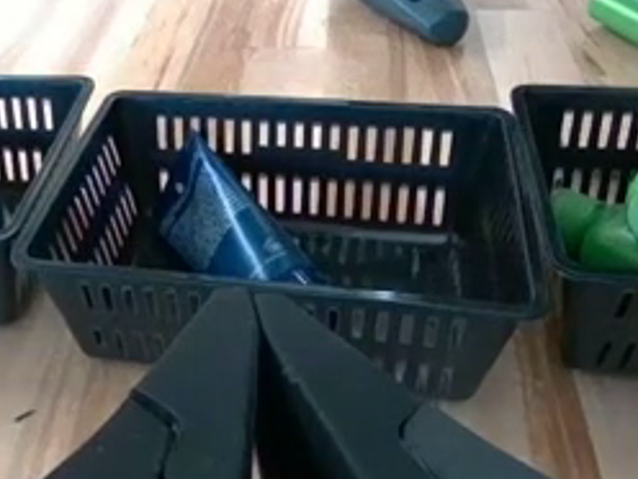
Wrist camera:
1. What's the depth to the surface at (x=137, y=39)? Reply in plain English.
From the look of it, the surface at (x=137, y=39) is 50.3cm from the camera.
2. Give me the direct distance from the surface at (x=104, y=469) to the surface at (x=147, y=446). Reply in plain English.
A straight line from the surface at (x=104, y=469) to the surface at (x=147, y=446) would be 0.5cm long.
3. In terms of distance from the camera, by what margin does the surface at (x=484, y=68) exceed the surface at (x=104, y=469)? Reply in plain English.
The depth gap between the surface at (x=104, y=469) and the farther surface at (x=484, y=68) is 41.2cm.
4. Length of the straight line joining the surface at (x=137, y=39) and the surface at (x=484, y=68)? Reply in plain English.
Straight-line distance, the surface at (x=137, y=39) to the surface at (x=484, y=68): 20.6cm.
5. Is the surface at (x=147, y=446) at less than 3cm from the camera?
No.
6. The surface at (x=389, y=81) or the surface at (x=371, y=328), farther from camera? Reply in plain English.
Between the surface at (x=389, y=81) and the surface at (x=371, y=328), the greater distance from the camera belongs to the surface at (x=389, y=81).
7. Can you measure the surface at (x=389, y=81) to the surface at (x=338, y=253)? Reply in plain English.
Straight-line distance, the surface at (x=389, y=81) to the surface at (x=338, y=253): 15.6cm.
